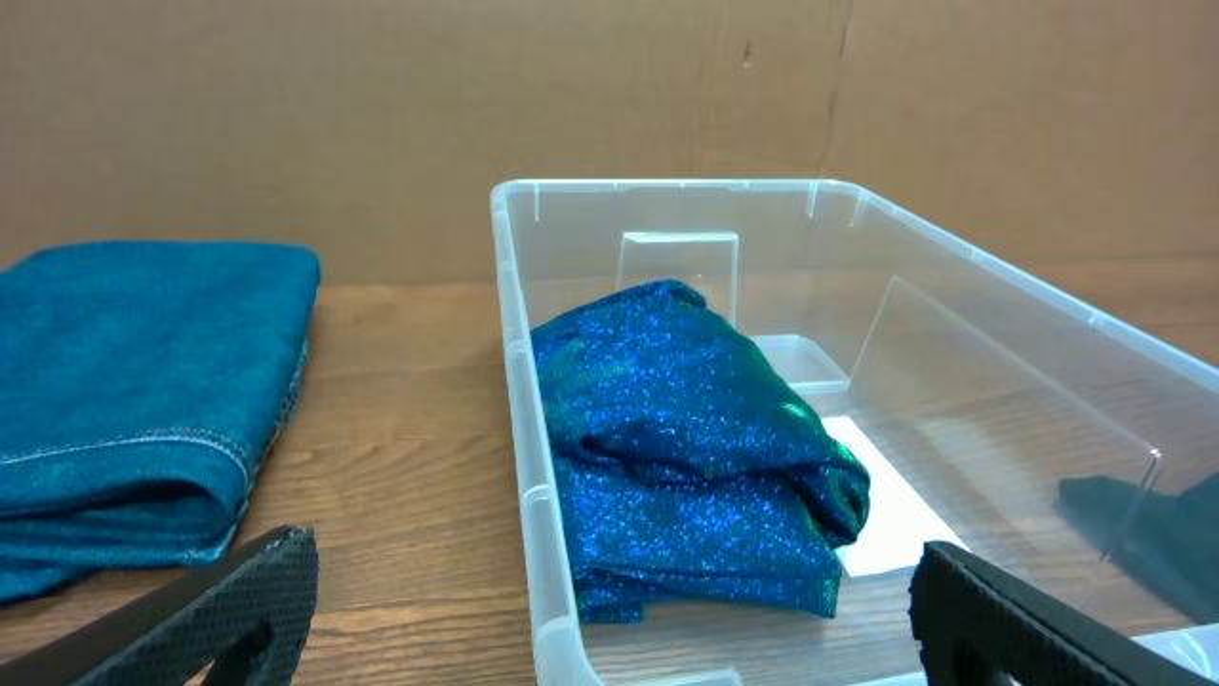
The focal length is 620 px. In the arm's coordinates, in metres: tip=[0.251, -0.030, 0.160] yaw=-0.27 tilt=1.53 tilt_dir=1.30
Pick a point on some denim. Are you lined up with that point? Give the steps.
Denim: pixel (155, 330)
Spot straight below the gripper: below the image
Offset right in the image ~ -0.279 m
Offset up in the image ~ 0.271 m
Image right, in the arm's axes = (cos(yaw), sin(yaw)) = (cos(-0.27), sin(-0.27)) = (0.964, -0.267)
Image up, in the arm's axes = (-sin(yaw), cos(yaw)) = (0.267, 0.964)
Move = offset right * image right + offset up * image up = -0.279 * (0.964, -0.267) + 0.271 * (0.267, 0.964) = (-0.197, 0.336) m
Goal = tip + move = (0.251, -0.030) + (-0.197, 0.336) = (0.054, 0.306) m
Length of the move = sqrt((-0.197)**2 + 0.336**2) = 0.389 m
Lined up (within 0.02 m)? 0.389 >= 0.02, so no
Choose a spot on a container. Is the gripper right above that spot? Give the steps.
Container: pixel (997, 391)
Spot straight below the gripper: below the image
Offset right in the image ~ 0.223 m
Offset up in the image ~ 0.224 m
Image right, in the arm's axes = (cos(yaw), sin(yaw)) = (cos(-0.27), sin(-0.27)) = (0.964, -0.267)
Image up, in the arm's axes = (-sin(yaw), cos(yaw)) = (0.267, 0.964)
Move = offset right * image right + offset up * image up = 0.223 * (0.964, -0.267) + 0.224 * (0.267, 0.964) = (0.275, 0.156) m
Goal = tip + move = (0.251, -0.030) + (0.275, 0.156) = (0.526, 0.126) m
Length of the move = sqrt(0.275**2 + 0.156**2) = 0.316 m
Lined up (within 0.02 m)? 0.316 >= 0.02, so no
